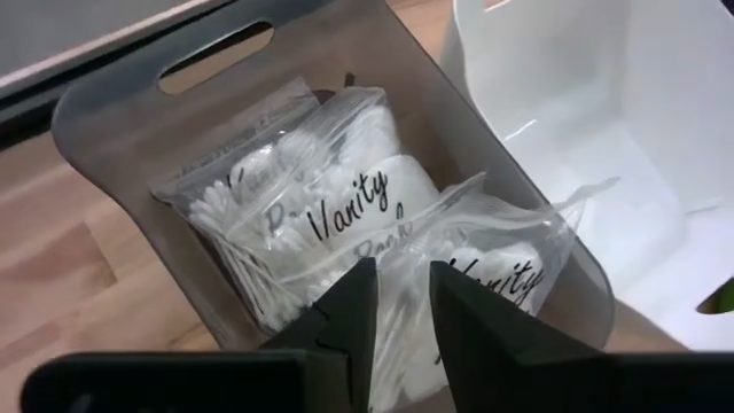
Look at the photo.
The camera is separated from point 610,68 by 0.250m.
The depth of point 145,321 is 0.199m.
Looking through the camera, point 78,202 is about 0.213m away.
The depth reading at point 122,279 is 0.204m.
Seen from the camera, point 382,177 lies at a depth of 0.154m.
